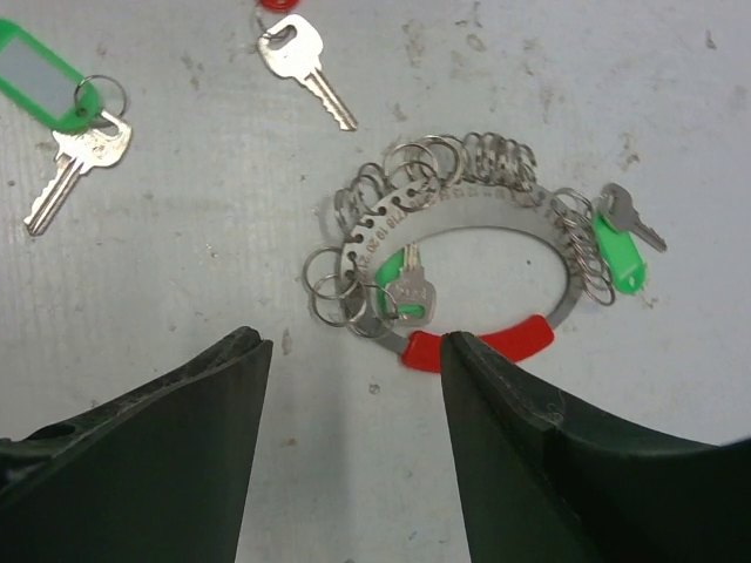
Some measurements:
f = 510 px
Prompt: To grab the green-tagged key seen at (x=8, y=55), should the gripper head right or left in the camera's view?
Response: Left.

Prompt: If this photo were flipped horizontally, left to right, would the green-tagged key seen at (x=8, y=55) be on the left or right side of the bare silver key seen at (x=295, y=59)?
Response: Right.

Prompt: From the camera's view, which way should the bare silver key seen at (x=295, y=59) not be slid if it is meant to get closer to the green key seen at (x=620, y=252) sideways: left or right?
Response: Left.

